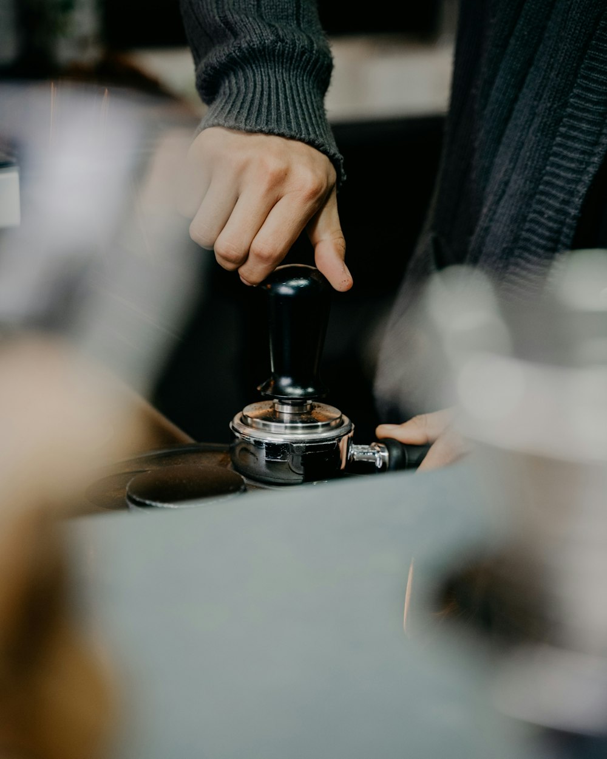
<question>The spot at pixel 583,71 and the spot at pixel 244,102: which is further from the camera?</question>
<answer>the spot at pixel 583,71</answer>
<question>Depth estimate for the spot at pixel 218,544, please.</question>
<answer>approximately 45.1 cm</answer>
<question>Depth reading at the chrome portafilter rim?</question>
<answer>approximately 58.4 cm</answer>
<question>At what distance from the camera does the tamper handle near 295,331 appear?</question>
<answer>approximately 61.3 cm</answer>
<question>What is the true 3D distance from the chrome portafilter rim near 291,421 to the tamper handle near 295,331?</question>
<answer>approximately 5.6 cm</answer>
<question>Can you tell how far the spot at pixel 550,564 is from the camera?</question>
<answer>approximately 43.0 cm</answer>
